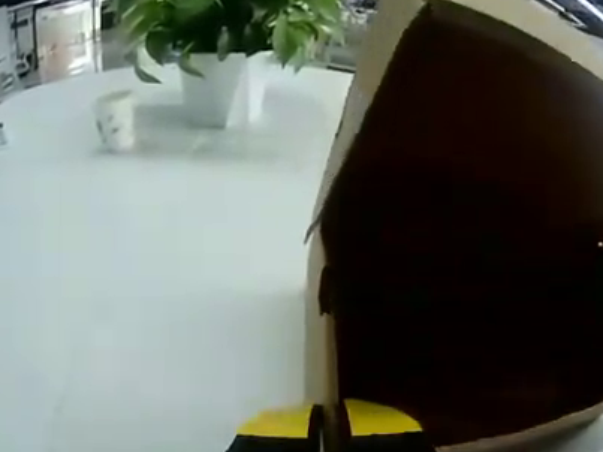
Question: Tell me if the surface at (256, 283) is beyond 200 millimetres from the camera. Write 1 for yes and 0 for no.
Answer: 1

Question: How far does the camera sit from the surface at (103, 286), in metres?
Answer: 0.236 metres

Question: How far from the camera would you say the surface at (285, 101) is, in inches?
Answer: 24.8 inches

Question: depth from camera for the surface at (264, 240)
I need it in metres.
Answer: 0.298 metres

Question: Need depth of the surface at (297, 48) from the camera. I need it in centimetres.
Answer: 35.0 centimetres

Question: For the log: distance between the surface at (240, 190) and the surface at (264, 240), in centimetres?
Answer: 8.8 centimetres

